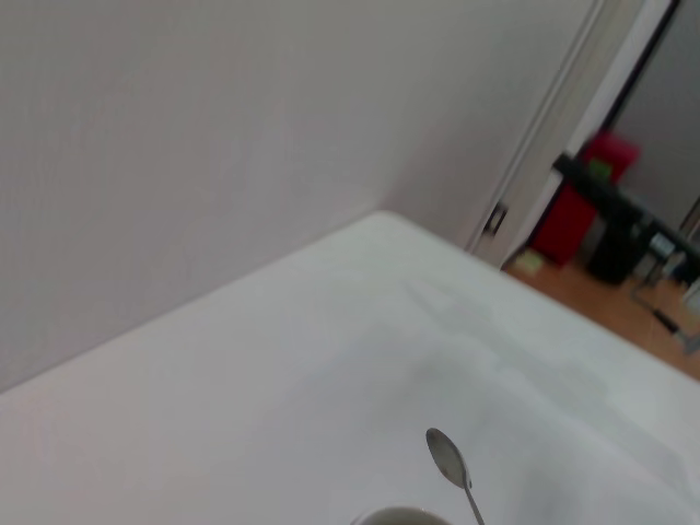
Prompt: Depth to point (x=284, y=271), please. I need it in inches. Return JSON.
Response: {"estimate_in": 26.6}

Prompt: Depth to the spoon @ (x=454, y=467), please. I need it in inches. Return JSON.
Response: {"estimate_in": 20.3}

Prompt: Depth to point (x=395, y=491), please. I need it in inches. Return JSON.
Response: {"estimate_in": 18.6}

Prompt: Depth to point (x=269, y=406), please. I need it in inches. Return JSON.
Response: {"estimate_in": 19.7}

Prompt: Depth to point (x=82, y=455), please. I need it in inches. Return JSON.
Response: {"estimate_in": 16.1}

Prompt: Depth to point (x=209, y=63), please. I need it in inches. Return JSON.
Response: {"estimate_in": 16.5}

